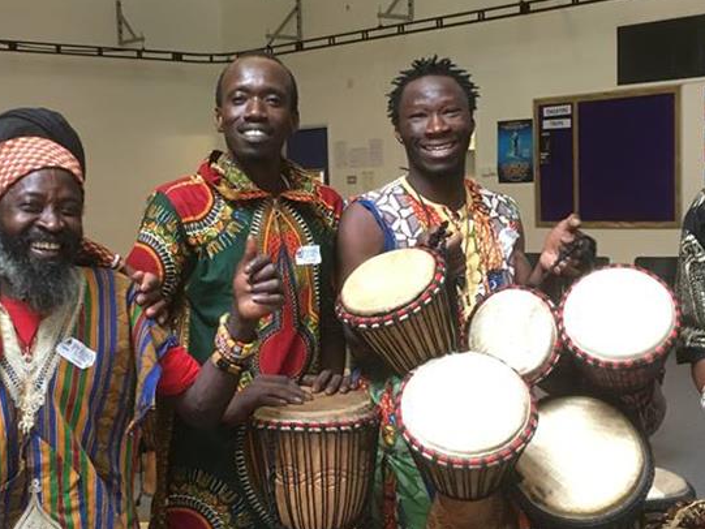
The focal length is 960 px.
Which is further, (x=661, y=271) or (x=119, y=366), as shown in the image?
(x=661, y=271)

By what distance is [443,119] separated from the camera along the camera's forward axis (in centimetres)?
236

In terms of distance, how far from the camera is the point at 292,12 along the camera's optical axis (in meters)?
10.8

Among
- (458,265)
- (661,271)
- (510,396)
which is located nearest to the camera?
(510,396)

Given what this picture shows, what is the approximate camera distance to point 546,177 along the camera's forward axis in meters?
8.93

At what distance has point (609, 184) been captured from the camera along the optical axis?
850cm

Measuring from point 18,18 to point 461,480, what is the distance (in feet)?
30.3

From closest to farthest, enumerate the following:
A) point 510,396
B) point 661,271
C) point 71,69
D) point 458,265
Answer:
point 510,396 < point 458,265 < point 661,271 < point 71,69

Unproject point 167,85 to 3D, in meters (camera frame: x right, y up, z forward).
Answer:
(-2.15, 2.08, 11.05)

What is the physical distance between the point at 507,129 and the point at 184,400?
7524 mm

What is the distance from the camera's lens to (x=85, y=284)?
6.17 ft

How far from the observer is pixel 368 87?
1032 centimetres

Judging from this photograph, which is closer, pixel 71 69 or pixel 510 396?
pixel 510 396

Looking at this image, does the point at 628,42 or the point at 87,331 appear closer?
the point at 87,331

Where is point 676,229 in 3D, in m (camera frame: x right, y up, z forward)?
(2.72, 0.29, 8.16)

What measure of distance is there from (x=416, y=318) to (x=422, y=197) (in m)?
0.48

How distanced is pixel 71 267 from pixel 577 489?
111 cm

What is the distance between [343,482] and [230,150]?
0.90 meters

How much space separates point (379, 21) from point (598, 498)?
8679mm

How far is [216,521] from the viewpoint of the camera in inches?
90.3

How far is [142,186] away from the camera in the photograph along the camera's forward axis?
35.6ft

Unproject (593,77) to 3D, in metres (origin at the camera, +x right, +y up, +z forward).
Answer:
(2.11, 1.64, 8.50)

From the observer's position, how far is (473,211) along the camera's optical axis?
2.43m
